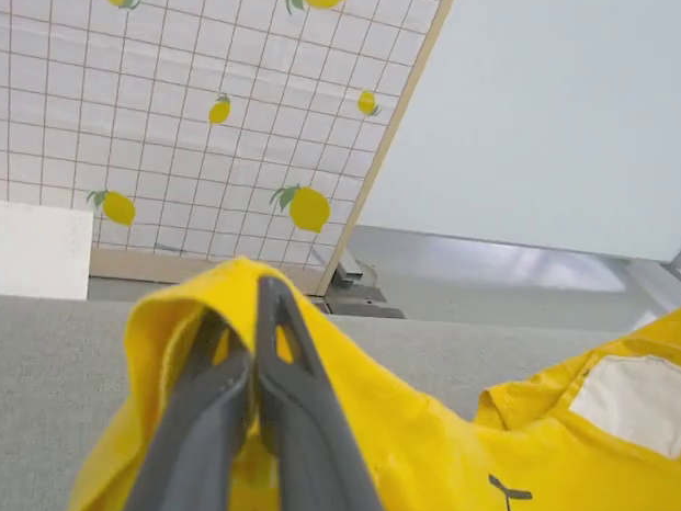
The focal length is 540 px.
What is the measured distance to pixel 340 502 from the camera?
62 mm

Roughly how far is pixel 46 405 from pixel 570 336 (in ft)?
1.737

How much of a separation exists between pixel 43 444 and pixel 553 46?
3.850 feet

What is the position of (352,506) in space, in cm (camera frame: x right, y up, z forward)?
(0.1, -2.9, 6.2)

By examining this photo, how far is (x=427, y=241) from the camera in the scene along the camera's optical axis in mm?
1484

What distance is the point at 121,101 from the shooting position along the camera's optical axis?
0.736m

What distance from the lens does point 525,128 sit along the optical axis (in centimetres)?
125.6

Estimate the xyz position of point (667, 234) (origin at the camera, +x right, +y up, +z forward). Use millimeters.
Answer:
(888, 60, 1661)

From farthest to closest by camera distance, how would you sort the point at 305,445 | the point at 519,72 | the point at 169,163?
the point at 519,72 > the point at 169,163 > the point at 305,445

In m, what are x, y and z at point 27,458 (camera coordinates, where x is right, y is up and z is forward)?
(-0.168, -0.111, 0.261)

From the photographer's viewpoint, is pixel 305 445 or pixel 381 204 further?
pixel 381 204

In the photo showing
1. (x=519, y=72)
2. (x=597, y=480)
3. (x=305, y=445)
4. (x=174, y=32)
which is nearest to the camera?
(x=305, y=445)

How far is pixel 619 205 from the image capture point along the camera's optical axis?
1518 millimetres

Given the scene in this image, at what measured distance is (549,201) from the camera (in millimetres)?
1423

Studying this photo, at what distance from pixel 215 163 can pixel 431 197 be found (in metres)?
0.596

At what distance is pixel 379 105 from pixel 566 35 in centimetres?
49.4

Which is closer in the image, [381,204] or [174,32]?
[174,32]

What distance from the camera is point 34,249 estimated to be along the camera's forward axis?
2.312 ft

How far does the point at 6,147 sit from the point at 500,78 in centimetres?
93.8

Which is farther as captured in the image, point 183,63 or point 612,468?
point 183,63

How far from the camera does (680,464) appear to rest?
1.052ft

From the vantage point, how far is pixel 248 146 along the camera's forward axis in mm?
852

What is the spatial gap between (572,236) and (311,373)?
157.3 cm
